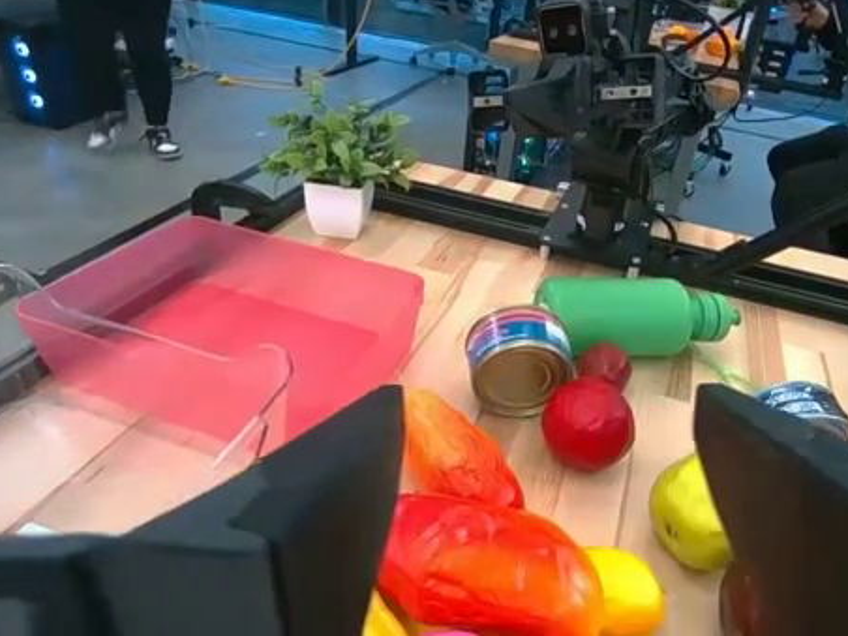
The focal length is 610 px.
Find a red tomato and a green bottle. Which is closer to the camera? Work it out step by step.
Red tomato: at (588, 428), depth: about 42.2 cm
Green bottle: at (646, 316), depth: about 54.0 cm
Depths: 42.2 < 54.0
Closer to the camera: red tomato
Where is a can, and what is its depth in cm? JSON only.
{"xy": [518, 344], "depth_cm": 45.2}
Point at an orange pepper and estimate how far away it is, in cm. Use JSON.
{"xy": [454, 464], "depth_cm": 37.9}
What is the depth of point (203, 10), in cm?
498.4
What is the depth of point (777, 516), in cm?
8.2
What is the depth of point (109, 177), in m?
2.730
